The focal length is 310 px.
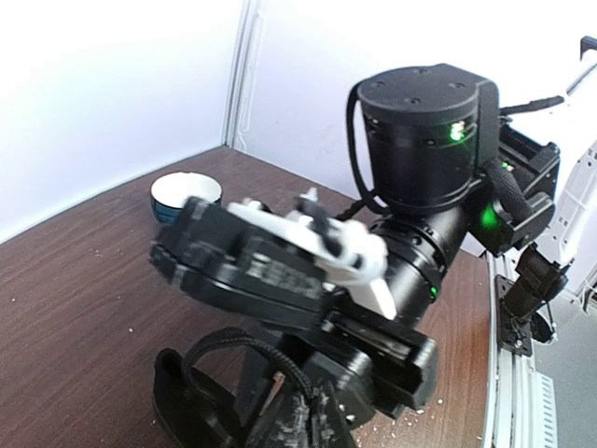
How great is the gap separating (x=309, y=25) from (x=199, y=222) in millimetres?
719

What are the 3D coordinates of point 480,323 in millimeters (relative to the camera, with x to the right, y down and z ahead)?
(281, 145, 439)

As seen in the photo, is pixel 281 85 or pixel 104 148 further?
pixel 281 85

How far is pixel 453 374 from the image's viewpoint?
13.75 inches

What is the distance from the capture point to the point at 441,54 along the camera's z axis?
1.730 feet

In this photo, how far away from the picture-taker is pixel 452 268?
1.801ft

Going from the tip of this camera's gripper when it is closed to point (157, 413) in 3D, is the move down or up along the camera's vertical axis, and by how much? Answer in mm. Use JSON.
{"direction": "down", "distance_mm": 103}

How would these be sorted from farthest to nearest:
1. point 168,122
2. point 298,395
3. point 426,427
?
point 168,122
point 426,427
point 298,395

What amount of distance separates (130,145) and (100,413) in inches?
19.89

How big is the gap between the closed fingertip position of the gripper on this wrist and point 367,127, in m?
0.12

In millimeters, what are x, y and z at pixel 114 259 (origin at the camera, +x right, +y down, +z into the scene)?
(-270, 36, 383)

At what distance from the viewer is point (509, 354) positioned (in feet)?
1.29

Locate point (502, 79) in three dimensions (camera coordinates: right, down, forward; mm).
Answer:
(387, -304, 488)

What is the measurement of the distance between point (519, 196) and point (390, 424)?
25.9 cm

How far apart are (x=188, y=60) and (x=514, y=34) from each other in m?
0.68

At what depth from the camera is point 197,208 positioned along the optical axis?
8.6 cm

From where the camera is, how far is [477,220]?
18.8cm

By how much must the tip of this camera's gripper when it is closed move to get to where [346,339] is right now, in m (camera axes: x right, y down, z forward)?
(0.017, -0.005, 0.043)

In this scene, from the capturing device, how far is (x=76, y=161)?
44.6 centimetres

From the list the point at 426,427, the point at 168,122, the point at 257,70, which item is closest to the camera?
the point at 426,427

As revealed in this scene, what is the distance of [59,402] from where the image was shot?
0.21 meters

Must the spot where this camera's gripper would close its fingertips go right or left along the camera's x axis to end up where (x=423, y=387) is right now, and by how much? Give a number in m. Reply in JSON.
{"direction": "right", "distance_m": 0.052}

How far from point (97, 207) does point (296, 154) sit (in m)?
0.49

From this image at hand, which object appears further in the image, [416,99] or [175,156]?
[175,156]

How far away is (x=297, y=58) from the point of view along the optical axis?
67.2 centimetres

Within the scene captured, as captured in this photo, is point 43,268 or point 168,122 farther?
point 168,122

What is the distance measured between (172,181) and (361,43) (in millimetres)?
486
